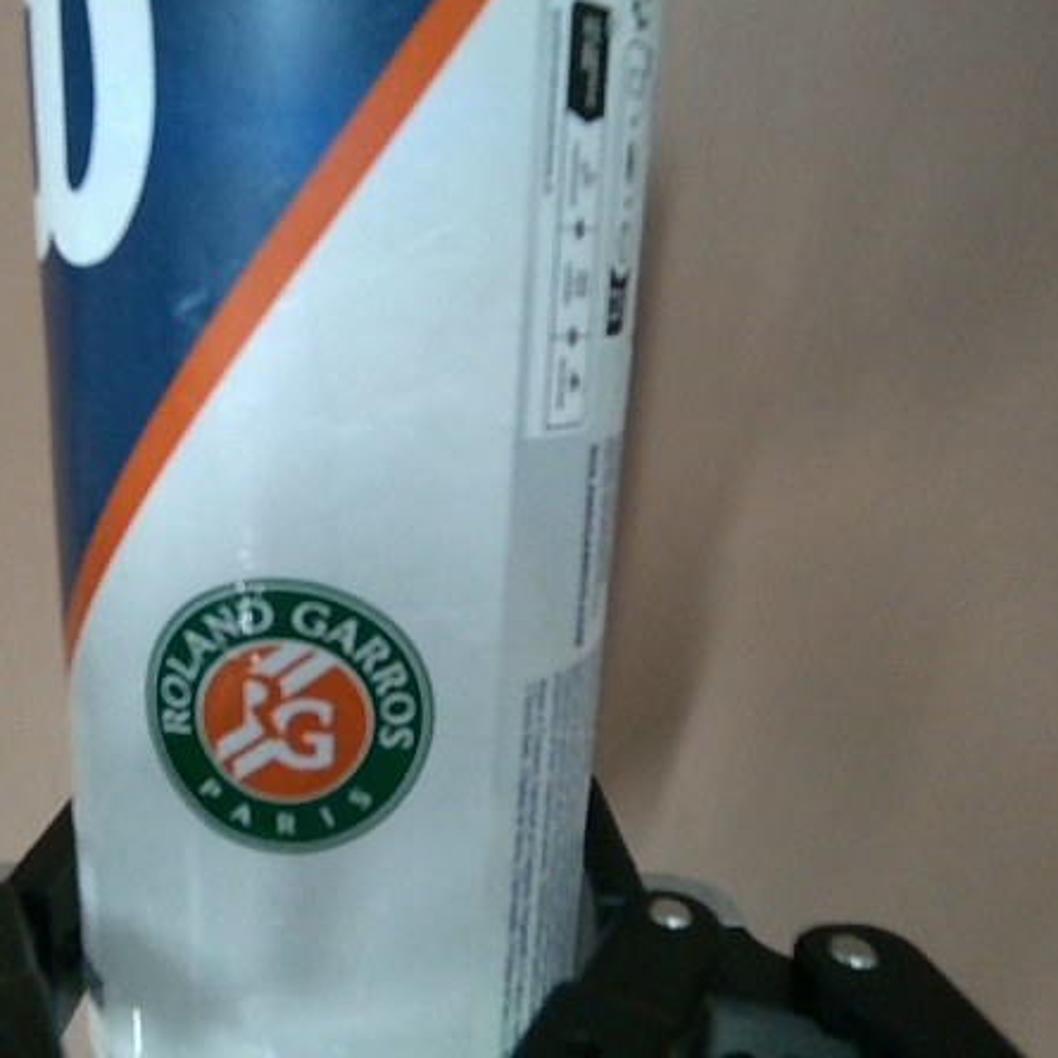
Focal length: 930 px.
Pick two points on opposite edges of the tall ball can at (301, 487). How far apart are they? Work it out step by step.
Physical size ≈ 5.8 cm
Edges: (58, 487), (614, 487)
Size in the image = 614 − 58 = 556 px
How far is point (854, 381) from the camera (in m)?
0.184
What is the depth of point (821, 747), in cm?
20.0
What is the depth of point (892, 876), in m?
0.203
